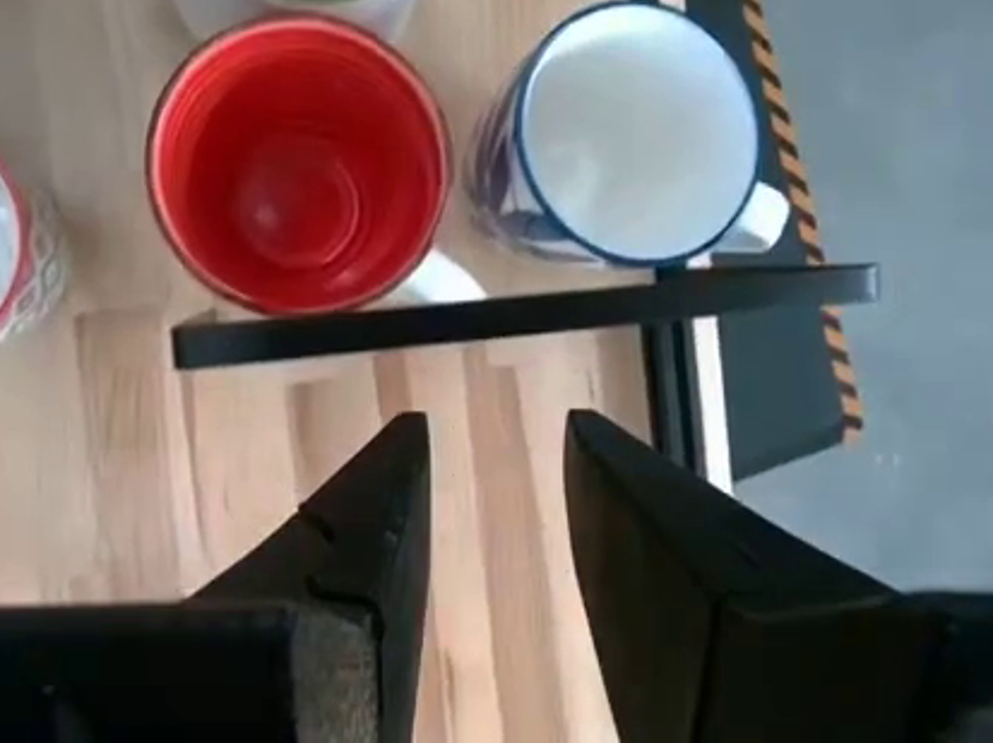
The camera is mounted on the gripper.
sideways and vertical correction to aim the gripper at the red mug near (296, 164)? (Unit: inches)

Roughly 2.5 inches to the left and 0.0 inches up.

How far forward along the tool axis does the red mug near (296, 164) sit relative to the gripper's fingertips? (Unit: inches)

Estimated 8.7 inches.

